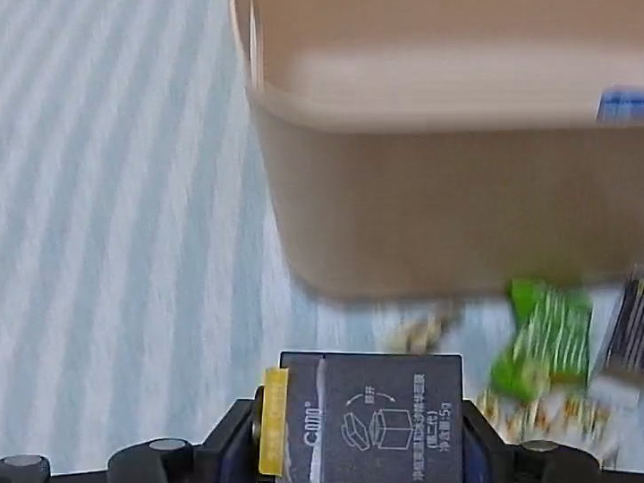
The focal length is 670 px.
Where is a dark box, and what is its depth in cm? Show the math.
Location: (371, 433)
Endpoints: (283, 429), (461, 432)
Size in pixels = √((461 - 283)² + (432 - 429)²) = 178 px
Real size ≈ 3.5 cm
Distance = focal length × real size / size in pixels = 670 × 3.5 / 178 = 13.2 cm
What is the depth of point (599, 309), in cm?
29.1
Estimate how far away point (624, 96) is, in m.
0.336
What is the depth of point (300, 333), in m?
0.281
